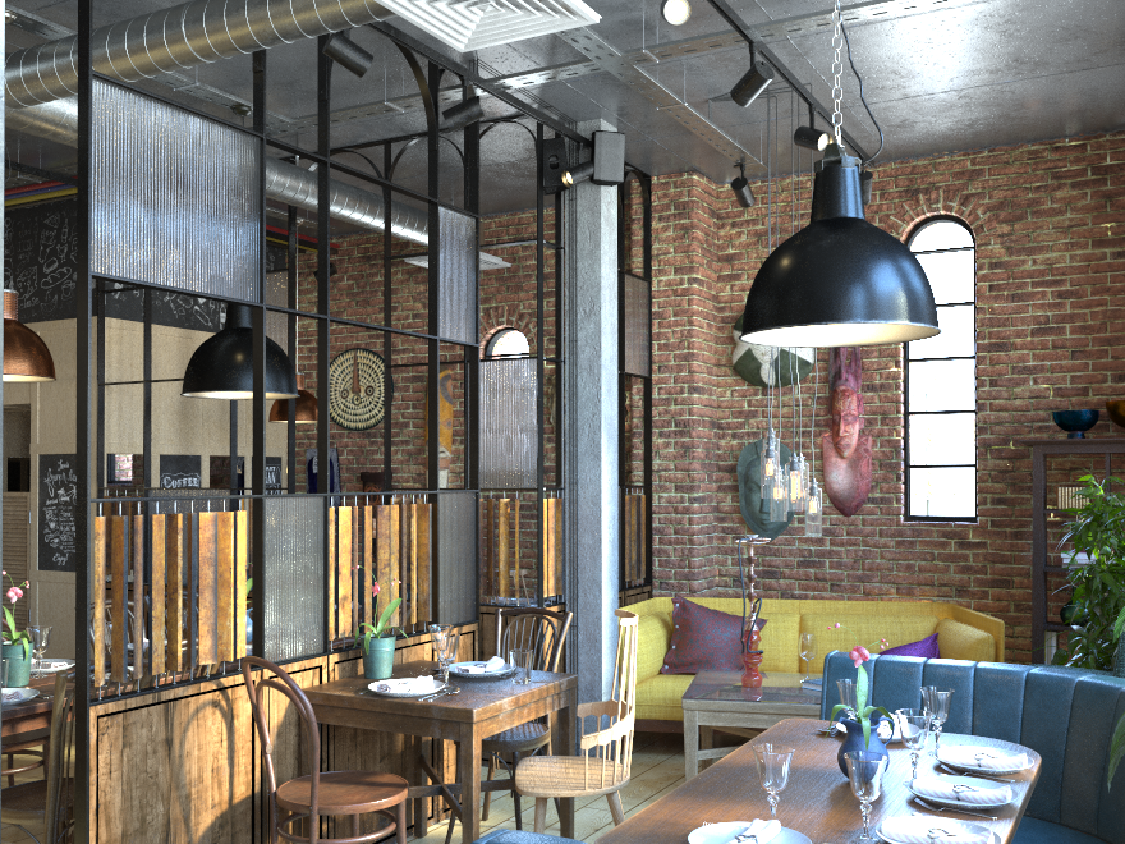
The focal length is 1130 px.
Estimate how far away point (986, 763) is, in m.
3.19
